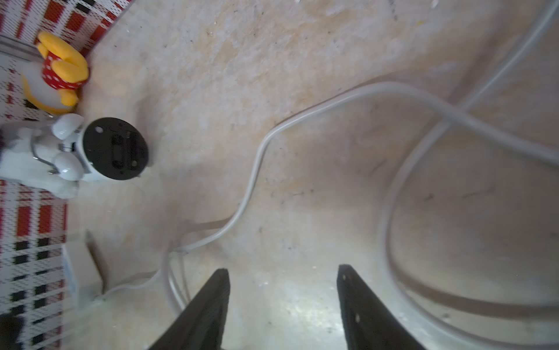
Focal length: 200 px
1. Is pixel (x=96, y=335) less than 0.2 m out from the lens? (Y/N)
N
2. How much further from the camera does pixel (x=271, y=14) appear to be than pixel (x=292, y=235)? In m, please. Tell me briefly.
It's 0.027 m deeper.
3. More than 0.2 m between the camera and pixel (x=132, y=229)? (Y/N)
Y
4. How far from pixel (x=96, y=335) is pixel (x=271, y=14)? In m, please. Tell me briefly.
~0.572 m
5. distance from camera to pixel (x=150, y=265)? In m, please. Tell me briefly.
Roughly 0.286 m.
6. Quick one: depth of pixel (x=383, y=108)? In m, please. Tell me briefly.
Around 0.141 m.
